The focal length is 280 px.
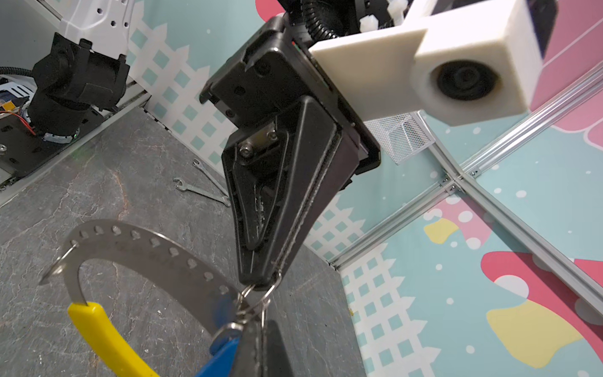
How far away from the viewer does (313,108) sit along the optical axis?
0.132 m

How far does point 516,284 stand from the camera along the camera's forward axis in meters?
0.625

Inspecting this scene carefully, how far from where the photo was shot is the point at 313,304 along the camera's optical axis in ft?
2.179

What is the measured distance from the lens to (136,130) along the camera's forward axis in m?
0.532

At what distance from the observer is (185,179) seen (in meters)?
0.563

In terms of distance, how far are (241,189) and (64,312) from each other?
0.889 feet

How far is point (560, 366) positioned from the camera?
52.2 cm

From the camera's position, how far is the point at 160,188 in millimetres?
486

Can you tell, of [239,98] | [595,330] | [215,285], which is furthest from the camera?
[595,330]

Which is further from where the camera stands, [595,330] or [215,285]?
[595,330]

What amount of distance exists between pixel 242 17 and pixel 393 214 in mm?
649

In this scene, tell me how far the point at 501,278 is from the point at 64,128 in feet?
2.711

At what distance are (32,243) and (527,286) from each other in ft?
2.624

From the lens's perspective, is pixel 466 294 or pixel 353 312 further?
pixel 353 312

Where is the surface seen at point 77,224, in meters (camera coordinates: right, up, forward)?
(-0.286, -0.044, 0.325)

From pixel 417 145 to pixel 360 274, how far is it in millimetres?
430

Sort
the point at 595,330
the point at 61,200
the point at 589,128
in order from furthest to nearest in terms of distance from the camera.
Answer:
the point at 589,128 → the point at 595,330 → the point at 61,200

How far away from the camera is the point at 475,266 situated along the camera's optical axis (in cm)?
69.3

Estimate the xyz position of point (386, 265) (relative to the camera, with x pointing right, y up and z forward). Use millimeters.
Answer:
(231, -203, 851)

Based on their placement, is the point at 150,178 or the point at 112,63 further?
the point at 150,178

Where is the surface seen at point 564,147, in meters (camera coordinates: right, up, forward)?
(0.577, 0.086, 0.722)

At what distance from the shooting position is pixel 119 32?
12.49 inches

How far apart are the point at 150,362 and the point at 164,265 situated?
28.6cm
